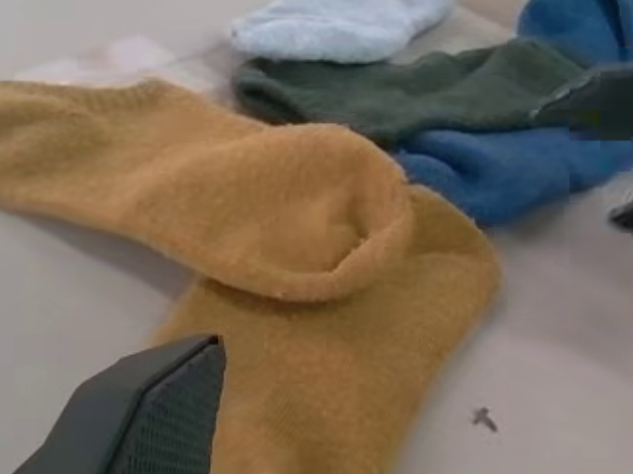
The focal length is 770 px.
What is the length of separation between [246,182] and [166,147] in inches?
1.75

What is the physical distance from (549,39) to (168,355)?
1.164 ft

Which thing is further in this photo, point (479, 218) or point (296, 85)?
point (296, 85)

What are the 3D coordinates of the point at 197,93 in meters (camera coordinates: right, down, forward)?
(-0.046, -0.056, 0.309)

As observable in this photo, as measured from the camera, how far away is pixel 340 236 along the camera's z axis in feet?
0.786

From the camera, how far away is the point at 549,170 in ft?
1.005

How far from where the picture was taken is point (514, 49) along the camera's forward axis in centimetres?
37.4

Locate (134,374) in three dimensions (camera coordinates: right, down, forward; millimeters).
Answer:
(-20, 15, 86)

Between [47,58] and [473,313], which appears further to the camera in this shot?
[47,58]

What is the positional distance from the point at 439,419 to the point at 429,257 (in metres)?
0.061

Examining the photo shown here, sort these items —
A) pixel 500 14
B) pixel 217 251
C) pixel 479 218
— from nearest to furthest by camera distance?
pixel 217 251
pixel 479 218
pixel 500 14

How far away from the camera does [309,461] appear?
0.589 ft

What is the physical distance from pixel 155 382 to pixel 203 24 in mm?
332

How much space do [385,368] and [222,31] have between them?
0.236 meters

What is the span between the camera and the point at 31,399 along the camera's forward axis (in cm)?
19.6

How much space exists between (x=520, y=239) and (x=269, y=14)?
0.173 m

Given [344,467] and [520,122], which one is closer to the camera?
[344,467]

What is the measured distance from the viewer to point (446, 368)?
225mm

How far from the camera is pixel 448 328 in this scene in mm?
230

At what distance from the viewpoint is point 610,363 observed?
0.236m

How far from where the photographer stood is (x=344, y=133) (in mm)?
253

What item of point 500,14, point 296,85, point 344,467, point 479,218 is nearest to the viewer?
point 344,467

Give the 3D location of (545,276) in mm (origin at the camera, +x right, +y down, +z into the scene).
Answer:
(82, 14, 268)
